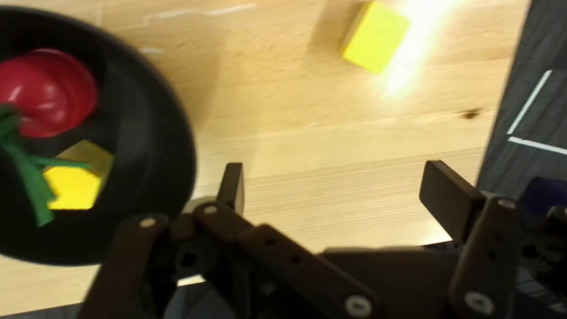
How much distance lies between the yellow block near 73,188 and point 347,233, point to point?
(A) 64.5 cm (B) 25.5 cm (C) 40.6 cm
(B) 25.5 cm
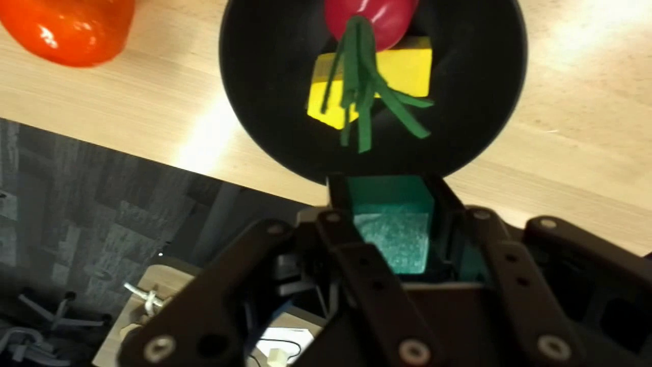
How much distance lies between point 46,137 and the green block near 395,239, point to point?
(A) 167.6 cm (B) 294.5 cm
(A) 167.6 cm
